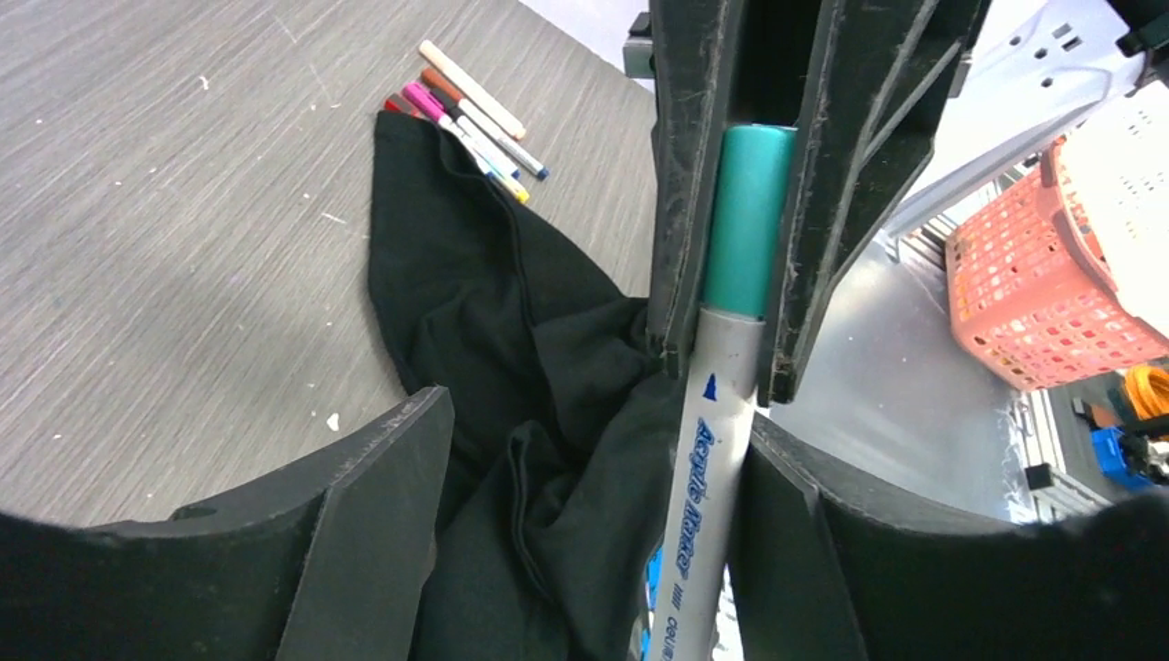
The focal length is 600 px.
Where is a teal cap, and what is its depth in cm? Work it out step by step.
Position in the image: (757, 145)
Opposite edges: (729, 311), (761, 125)
Apparent size = √((761 − 729)² + (311 − 125)²) = 189 px
Physical size ≈ 2.9 cm
Distance from the camera = focal length × physical size / apparent size = 600 × 2.9 / 189 = 9.2 cm
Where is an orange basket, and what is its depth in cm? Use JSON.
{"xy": [1041, 322], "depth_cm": 66.3}
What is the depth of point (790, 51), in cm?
12.4
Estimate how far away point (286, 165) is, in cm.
42.7
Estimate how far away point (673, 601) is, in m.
0.12
